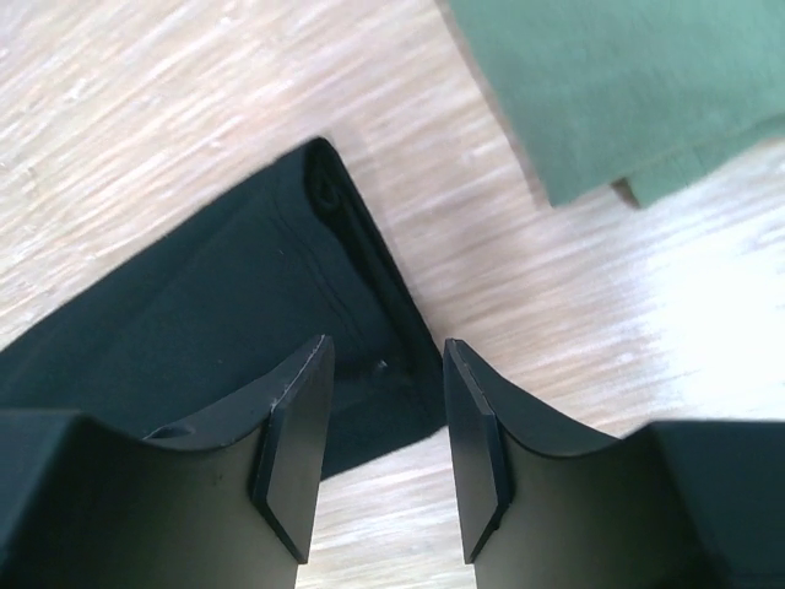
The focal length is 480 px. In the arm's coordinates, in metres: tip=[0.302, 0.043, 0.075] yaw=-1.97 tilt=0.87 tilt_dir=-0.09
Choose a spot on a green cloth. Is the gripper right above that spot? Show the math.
Green cloth: at (644, 92)
Spot straight below the gripper: (437, 328)
Offset right in the picture ≈ 0.075 m
Offset up in the picture ≈ 0.080 m
Picture right, in the arm's axes = (cos(yaw), sin(yaw)) = (cos(-1.97), sin(-1.97)) = (-0.389, -0.921)
Picture up, in the arm's axes = (-sin(yaw), cos(yaw)) = (0.921, -0.389)
Move = offset right × picture right + offset up × picture up = 0.075 × (-0.389, -0.921) + 0.080 × (0.921, -0.389) = (0.045, -0.100) m
New position = tip + move = (0.302, 0.043) + (0.045, -0.100) = (0.347, -0.057) m
Distance to move = √(0.045² + (-0.100)²) = 0.110 m
Lined up (within 0.02 m)? 0.110 ≥ 0.02, so no
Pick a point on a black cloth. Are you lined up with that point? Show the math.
Black cloth: at (285, 263)
Spot straight below the gripper: (437, 328)
Offset right in the picture ≈ -0.073 m
Offset up in the picture ≈ 0.028 m
Picture right, in the arm's axes = (cos(yaw), sin(yaw)) = (cos(-1.97), sin(-1.97)) = (-0.389, -0.921)
Picture up, in the arm's axes = (-sin(yaw), cos(yaw)) = (0.921, -0.389)
Move = offset right × picture right + offset up × picture up = -0.073 × (-0.389, -0.921) + 0.028 × (0.921, -0.389) = (0.054, 0.056) m
New position = tip + move = (0.302, 0.043) + (0.054, 0.056) = (0.356, 0.099) m
Distance to move = √(0.054² + 0.056²) = 0.078 m
Lined up (within 0.02 m)? 0.078 ≥ 0.02, so no
